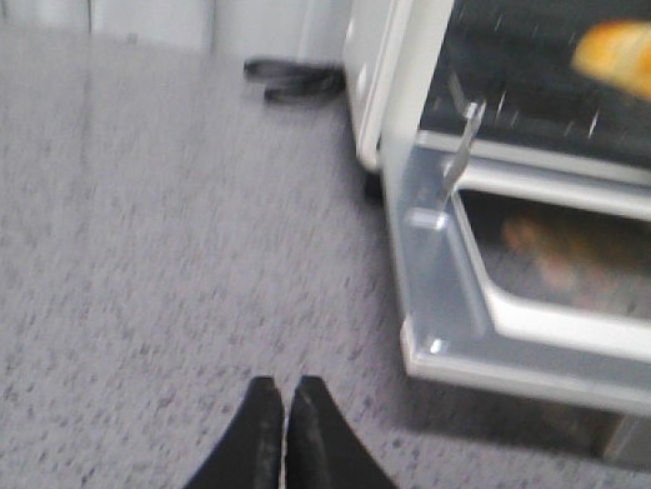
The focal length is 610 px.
**Question:** How far ahead of the fingertips is the bread at pixel (640,58), measured along the gripper's pointing direction?
**Answer:** 206 mm

**Question:** Tell me the up/down offset of the bread at pixel (640,58) relative to the end effector's line of sight in the wrist image.
**Answer:** 52 mm up

**Question:** Which way is the bread at pixel (640,58) from the fingertips, left or right, and how far?
**Answer:** 169 mm right

